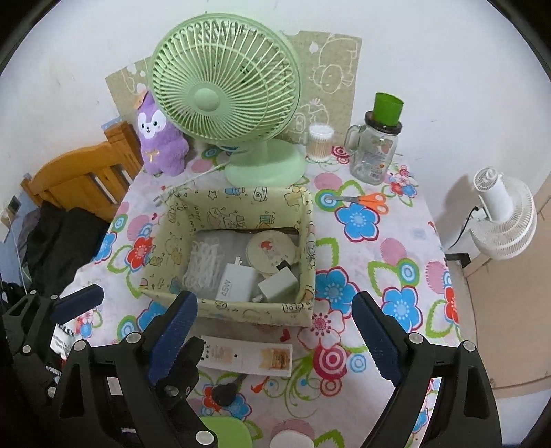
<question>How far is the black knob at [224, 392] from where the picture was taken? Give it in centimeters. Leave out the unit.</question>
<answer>21.8</answer>
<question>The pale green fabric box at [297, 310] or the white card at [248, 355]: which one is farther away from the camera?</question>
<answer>white card</answer>
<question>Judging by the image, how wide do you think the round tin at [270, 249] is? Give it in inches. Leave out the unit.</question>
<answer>2.9</answer>
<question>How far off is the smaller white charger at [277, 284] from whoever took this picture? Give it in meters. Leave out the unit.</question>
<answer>0.257</answer>
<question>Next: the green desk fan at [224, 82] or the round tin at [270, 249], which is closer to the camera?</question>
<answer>green desk fan</answer>
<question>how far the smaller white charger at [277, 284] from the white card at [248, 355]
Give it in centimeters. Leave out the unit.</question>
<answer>10.0</answer>
